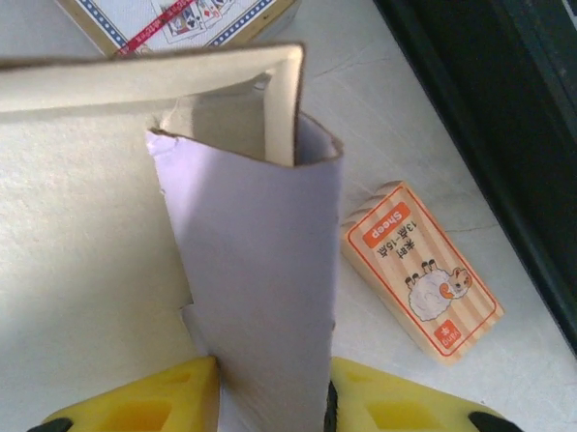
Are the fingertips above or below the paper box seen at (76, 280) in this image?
below
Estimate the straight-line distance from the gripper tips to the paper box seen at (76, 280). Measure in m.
0.071
